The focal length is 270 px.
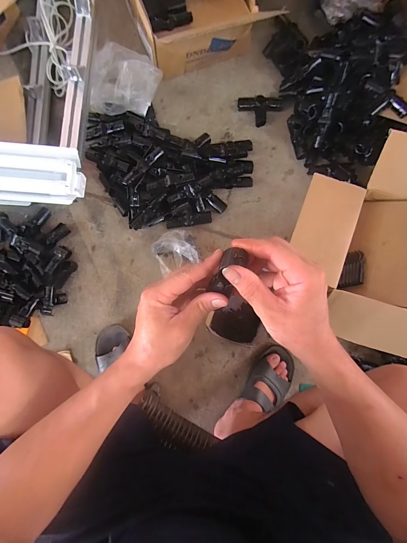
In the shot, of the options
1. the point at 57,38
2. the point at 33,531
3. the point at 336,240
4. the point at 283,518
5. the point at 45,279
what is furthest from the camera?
the point at 57,38

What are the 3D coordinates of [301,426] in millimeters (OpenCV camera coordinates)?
(151, 240, 411)

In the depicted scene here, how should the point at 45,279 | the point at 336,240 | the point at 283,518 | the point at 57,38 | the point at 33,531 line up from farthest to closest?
the point at 57,38 > the point at 45,279 > the point at 336,240 > the point at 283,518 > the point at 33,531

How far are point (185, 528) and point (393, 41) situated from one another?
1150 millimetres

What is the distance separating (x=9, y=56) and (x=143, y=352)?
107.7 cm

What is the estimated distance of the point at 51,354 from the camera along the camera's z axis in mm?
413

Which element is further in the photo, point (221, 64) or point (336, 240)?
point (221, 64)

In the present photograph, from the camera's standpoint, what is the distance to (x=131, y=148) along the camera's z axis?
2.508 ft

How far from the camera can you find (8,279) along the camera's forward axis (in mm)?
683

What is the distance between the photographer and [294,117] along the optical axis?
2.547ft

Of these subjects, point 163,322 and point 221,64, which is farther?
point 221,64

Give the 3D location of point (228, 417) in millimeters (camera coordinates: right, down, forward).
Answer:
(59, 352, 639)

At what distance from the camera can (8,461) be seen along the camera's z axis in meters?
0.284

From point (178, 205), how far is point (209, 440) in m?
0.562

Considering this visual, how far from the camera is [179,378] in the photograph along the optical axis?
71.4 centimetres

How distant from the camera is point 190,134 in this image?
81.4 cm

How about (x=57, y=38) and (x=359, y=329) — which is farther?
(x=57, y=38)

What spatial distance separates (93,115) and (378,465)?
0.964 m

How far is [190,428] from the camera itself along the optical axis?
0.520 meters

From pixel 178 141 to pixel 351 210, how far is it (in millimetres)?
508

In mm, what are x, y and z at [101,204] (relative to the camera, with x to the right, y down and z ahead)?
(-293, -193, 768)

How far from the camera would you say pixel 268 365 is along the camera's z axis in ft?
2.284

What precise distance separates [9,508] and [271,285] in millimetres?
360
